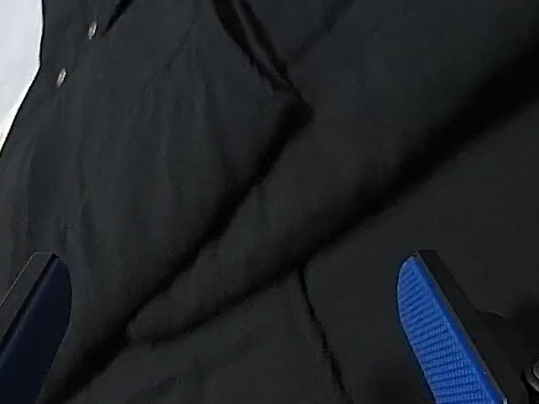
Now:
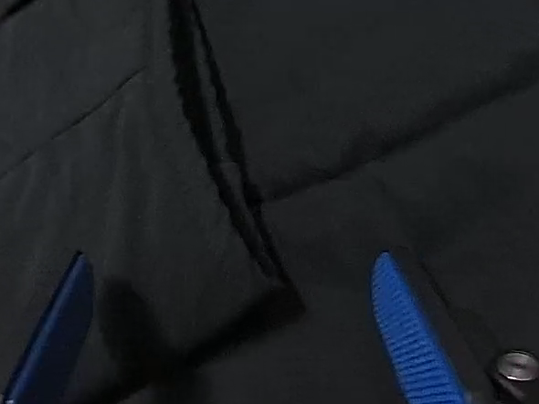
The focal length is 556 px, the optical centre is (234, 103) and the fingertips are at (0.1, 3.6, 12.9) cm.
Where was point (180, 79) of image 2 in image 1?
[219, 12]
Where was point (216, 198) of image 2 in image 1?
[256, 74]
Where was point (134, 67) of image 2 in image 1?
[192, 18]
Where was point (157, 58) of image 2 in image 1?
[204, 6]
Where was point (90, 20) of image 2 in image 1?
[163, 5]
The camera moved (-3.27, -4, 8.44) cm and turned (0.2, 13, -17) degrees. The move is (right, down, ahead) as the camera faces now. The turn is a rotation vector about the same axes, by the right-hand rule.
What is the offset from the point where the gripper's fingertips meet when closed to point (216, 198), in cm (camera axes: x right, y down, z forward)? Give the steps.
Match in image 1: (256, 74)
Lens distortion: small
Without the rotation = (256, 74) rotated by (-0.2, -13, 17) degrees = (138, 64)
Disparity in y = 64 − 198 = -134 px
Pixels from centre = 64 − 103 = -39 px
Depth = (focal length × move down − pixels from centre × move ahead) ÷ disparity = (556 × (-4) − (-39) × 8.44) ÷ (-134) = (-2224 − (-329.16)) ÷ (-134) = -1894.84 ÷ (-134) = 14.1 cm
Right of the camera = (x − centre x) × depth ÷ focal length = (216 − 234) × 14.1 ÷ 556 = -0.5 cm
Down from the camera = (y − centre y) × depth ÷ focal length = (198 − 103) × 14.1 ÷ 556 = 2.4 cm
From the fingertips = (right, down, depth) − fingertips = (-0.5, 2.4, 14.1) − (0.1, 3.6, 12.9) = (-0.6, -1.2, 1.2) cm
Is that point where the fingertips would close? maybe
